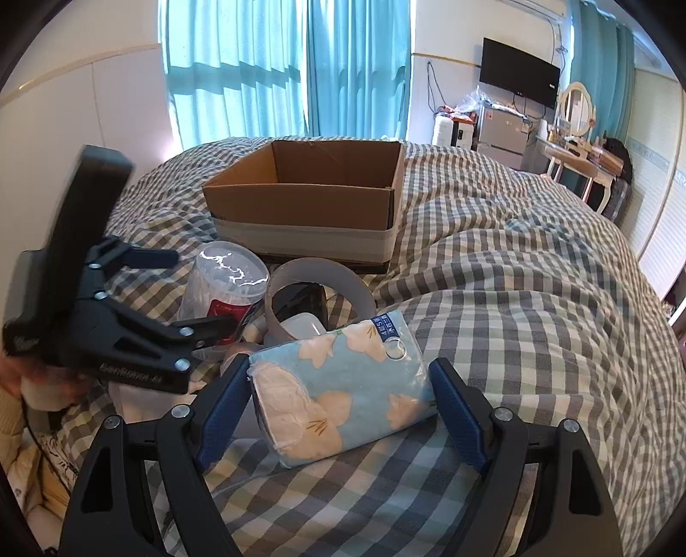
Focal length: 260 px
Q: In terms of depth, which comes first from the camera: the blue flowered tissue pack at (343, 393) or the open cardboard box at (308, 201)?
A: The blue flowered tissue pack
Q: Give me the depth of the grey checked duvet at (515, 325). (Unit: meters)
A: Roughly 0.137 m
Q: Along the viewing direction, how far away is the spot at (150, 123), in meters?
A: Roughly 0.641 m
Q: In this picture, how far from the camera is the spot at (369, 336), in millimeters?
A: Roughly 113 mm
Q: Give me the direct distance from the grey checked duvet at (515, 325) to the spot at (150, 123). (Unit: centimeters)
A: Roughly 115.5 cm
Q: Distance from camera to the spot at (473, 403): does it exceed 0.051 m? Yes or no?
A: Yes
